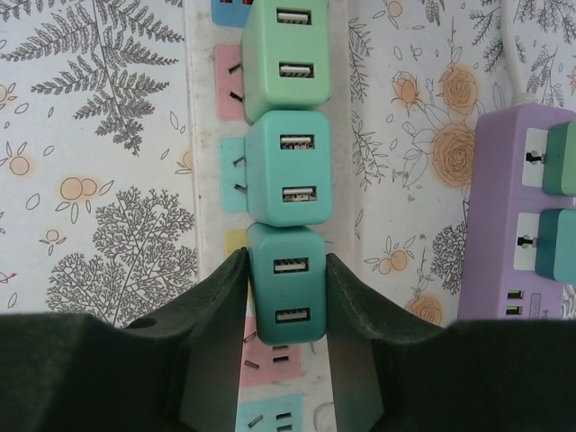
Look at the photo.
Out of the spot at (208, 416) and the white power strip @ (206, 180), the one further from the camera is the white power strip @ (206, 180).
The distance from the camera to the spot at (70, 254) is 7 inches.
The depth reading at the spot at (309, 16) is 5 inches.
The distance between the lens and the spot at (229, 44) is 6 inches.
